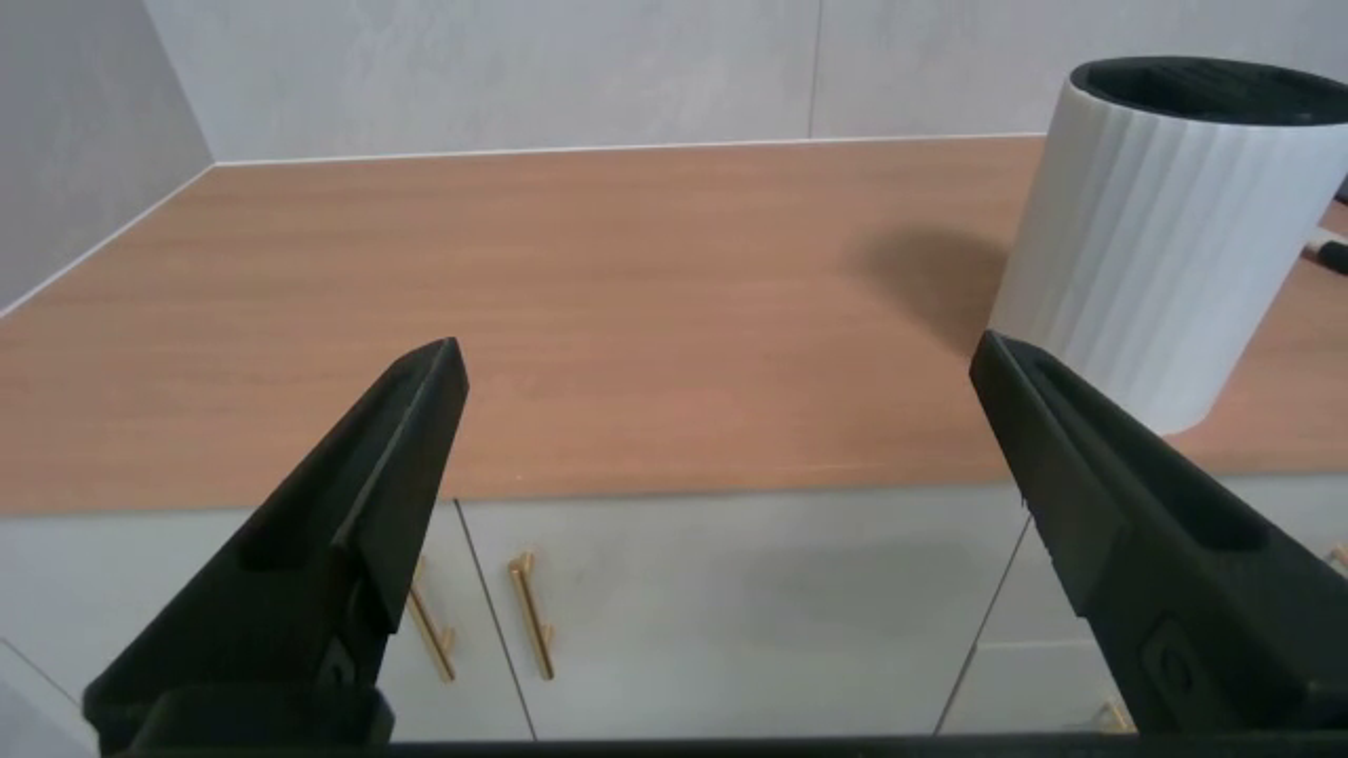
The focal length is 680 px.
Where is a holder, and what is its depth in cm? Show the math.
Pixel: (1170, 232)
Edge pixels: (1048, 140), (1286, 279)
Size in the image = √((1286 − 1048)² + (279 − 140)²) = 276 px
Actual size ≈ 13.7 cm
Distance from the camera = focal length × actual size ÷ size in the image = 680 × 13.7 ÷ 276 = 33.8 cm
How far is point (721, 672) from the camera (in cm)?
56.3
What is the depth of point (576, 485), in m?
0.389
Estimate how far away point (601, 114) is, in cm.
81.4
